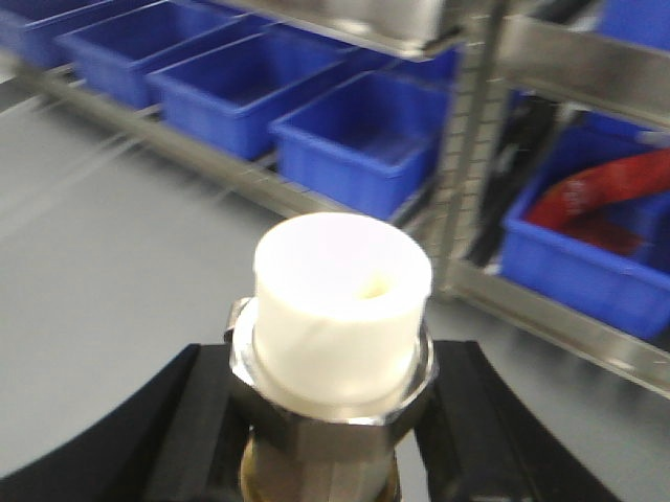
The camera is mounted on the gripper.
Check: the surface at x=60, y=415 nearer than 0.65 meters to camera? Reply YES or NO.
NO

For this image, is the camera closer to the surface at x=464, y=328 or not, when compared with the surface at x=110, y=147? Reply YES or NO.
YES

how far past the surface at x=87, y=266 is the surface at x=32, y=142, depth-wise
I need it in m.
around 0.51 meters

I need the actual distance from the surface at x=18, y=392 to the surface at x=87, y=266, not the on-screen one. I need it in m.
around 0.47 meters

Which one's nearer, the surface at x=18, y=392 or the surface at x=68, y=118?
the surface at x=18, y=392

